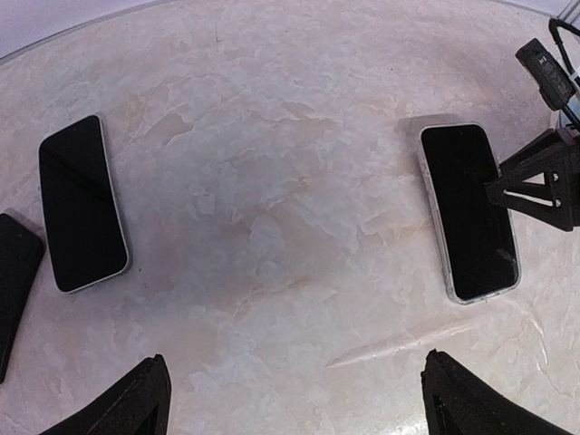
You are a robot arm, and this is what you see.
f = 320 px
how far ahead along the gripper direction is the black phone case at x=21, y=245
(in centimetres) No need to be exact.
Roughly 11 cm.
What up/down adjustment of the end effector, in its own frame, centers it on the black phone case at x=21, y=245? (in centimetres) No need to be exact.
Down: 2 cm.
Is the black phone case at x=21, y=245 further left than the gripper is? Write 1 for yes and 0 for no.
1
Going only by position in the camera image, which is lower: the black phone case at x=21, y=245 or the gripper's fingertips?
The gripper's fingertips.
